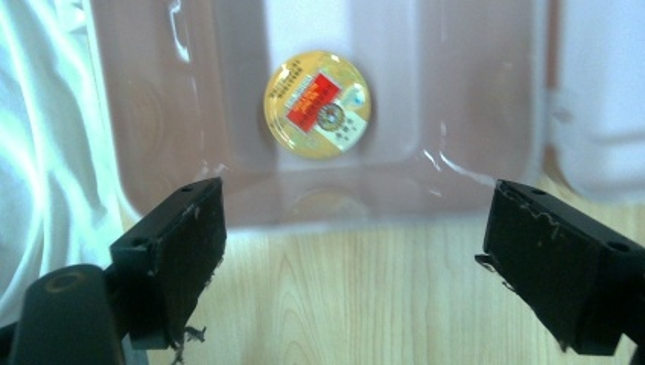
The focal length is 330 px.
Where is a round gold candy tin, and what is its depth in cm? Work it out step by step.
Position in the image: (317, 95)
Edges: (265, 104), (370, 104)
Apparent span = 370 - 265 = 105 px
Physical span ~ 7.5 cm
Depth = focal length * physical span / apparent span = 330 * 7.5 / 105 = 23.6 cm
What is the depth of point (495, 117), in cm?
24.7
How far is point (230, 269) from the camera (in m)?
0.270
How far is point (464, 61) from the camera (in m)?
0.241
